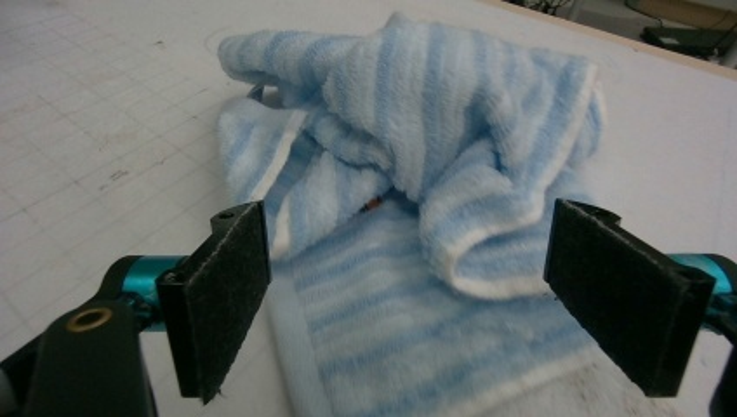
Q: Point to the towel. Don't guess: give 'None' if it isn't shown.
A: [418, 174]
